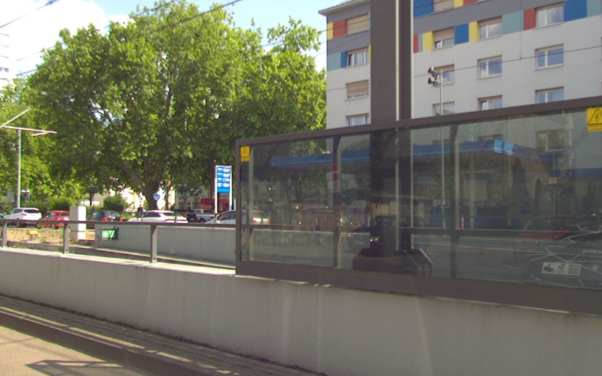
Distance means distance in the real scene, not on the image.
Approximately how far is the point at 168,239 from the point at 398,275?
28.5ft

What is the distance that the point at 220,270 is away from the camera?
51.4ft

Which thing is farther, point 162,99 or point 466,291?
point 162,99

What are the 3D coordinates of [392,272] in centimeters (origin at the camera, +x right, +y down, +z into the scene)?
(209, 189, 1302)

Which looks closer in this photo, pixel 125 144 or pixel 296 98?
pixel 125 144

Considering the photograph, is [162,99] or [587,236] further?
[162,99]

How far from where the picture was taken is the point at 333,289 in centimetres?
1316

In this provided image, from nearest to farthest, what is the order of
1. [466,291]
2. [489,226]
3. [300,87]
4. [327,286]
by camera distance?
1. [489,226]
2. [466,291]
3. [327,286]
4. [300,87]

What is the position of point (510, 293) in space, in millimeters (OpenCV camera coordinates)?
(4207, 2075, 11377)

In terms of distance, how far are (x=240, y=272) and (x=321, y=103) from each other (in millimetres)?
49242

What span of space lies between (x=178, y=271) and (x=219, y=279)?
198 cm

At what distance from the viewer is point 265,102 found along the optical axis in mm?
54375

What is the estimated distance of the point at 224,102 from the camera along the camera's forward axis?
5108cm

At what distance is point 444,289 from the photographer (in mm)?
12236

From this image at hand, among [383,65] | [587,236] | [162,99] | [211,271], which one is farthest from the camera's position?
[162,99]

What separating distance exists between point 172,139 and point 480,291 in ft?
146

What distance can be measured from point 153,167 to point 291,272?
44.3 m

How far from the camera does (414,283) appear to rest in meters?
12.7

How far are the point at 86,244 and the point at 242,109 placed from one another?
34.3m

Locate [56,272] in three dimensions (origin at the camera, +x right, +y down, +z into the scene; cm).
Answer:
(-318, 107, 714)

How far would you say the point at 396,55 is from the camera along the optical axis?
13.3 feet

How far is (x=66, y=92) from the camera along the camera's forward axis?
154 ft

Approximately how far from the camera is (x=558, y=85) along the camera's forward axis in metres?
38.2
